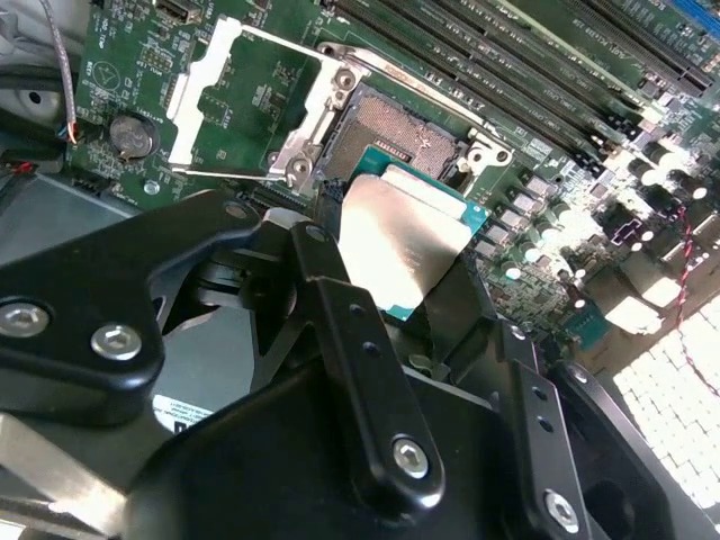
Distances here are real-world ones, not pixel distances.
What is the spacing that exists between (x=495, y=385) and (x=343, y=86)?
0.474 ft

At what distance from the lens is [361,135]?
0.21 m

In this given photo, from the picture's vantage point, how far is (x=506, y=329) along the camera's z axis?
120 millimetres

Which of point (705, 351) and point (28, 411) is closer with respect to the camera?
point (28, 411)

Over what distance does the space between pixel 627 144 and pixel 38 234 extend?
0.865 ft

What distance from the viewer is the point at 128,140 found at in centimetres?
21.2

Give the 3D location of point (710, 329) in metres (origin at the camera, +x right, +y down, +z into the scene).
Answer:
(0.165, 0.029, 0.206)

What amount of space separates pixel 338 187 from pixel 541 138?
0.12 m

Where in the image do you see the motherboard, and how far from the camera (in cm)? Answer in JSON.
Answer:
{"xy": [630, 214], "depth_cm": 21.8}

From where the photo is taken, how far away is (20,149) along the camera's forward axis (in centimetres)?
22.3

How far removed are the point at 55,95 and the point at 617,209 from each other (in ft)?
0.95

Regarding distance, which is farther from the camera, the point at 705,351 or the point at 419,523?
the point at 705,351

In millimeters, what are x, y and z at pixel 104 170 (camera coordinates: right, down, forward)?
(-132, -50, 228)

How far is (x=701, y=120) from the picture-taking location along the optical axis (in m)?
0.20

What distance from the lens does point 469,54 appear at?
18.6cm

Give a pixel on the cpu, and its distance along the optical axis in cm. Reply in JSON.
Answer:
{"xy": [398, 242], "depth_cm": 14.7}

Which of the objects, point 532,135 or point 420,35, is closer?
point 420,35

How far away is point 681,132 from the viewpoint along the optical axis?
0.666 ft

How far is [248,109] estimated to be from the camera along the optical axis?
20.7cm
